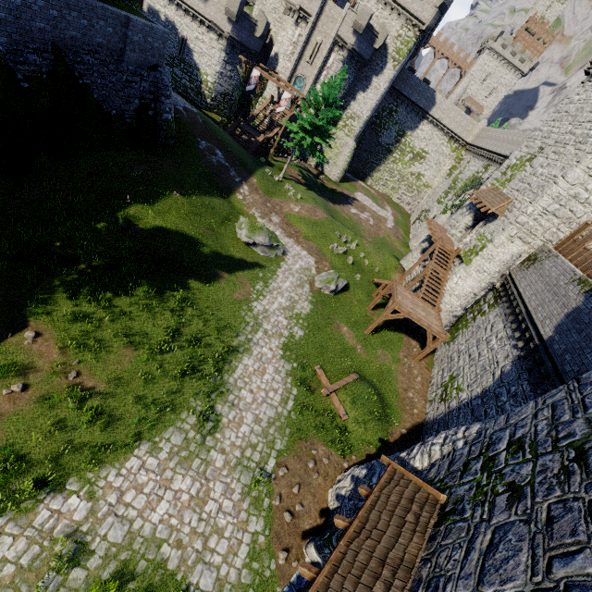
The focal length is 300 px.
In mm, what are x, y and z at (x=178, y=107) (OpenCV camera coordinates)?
(-9790, -15749, 24766)

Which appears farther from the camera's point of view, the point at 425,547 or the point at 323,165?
the point at 323,165

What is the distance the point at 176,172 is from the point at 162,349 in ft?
43.7

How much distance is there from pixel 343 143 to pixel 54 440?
44.9 m

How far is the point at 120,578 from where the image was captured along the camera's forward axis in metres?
7.34

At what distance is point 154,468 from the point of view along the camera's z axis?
924 cm

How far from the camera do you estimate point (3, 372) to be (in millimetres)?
8875

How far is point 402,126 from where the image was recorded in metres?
47.0

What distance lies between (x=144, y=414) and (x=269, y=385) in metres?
5.28

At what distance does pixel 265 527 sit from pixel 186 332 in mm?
7990

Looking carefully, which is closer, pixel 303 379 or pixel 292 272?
pixel 303 379

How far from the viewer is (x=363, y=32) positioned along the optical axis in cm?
3359

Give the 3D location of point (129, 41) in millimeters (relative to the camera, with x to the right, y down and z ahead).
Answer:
(-8822, -13540, 15727)

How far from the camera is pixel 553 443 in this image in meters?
5.68

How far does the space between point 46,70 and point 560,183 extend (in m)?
27.3

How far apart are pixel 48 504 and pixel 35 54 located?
16.6 meters

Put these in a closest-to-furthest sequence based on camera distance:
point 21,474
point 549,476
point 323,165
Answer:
point 549,476, point 21,474, point 323,165

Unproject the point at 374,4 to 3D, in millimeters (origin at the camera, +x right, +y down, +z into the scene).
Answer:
(9193, -34323, 34812)

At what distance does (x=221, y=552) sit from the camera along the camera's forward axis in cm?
866

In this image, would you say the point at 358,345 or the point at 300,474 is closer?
the point at 300,474

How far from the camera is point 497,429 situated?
7797mm

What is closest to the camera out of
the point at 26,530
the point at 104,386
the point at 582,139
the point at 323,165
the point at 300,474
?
the point at 26,530

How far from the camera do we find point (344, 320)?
20.3 meters
